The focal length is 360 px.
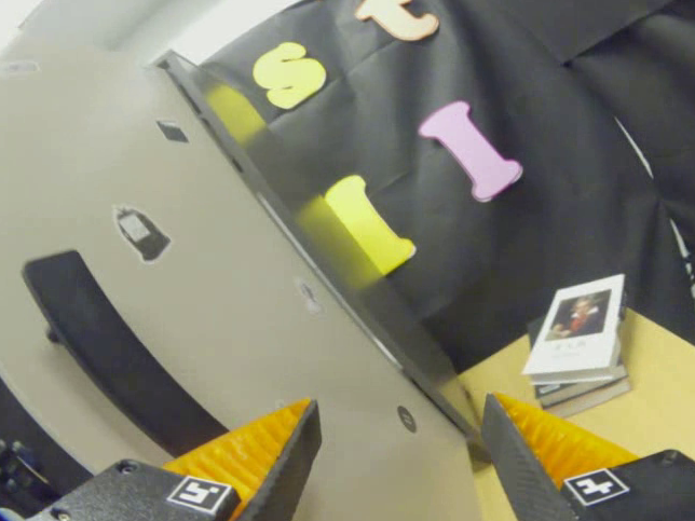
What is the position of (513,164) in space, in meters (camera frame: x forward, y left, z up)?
(0.674, -0.361, 0.246)

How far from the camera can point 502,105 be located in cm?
65.9

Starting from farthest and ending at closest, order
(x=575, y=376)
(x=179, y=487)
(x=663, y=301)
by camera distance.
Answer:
(x=663, y=301), (x=575, y=376), (x=179, y=487)

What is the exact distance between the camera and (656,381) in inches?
12.60

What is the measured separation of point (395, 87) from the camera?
0.717m

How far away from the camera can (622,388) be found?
0.354 metres

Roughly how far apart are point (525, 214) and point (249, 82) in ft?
2.622

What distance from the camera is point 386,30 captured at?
0.688 meters

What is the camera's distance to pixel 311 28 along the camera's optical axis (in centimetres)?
73.7

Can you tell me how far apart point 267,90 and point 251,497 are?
3.086 ft

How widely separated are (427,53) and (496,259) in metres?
0.593

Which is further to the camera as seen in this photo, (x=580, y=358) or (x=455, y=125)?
(x=455, y=125)

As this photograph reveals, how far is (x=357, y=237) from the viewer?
77.5 centimetres

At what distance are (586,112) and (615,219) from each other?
303mm

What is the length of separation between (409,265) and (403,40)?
0.641 meters

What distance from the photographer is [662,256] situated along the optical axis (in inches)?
23.47

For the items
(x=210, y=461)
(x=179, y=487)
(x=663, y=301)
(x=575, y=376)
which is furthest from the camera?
(x=663, y=301)

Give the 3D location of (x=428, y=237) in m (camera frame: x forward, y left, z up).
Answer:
(0.739, -0.178, 0.057)

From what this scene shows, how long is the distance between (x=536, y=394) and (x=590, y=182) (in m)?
0.556

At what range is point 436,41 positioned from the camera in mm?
666

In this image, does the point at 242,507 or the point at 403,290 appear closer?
the point at 242,507

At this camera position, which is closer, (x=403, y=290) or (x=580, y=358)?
(x=580, y=358)

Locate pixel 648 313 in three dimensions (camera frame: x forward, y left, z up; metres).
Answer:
(0.621, -0.760, -0.151)
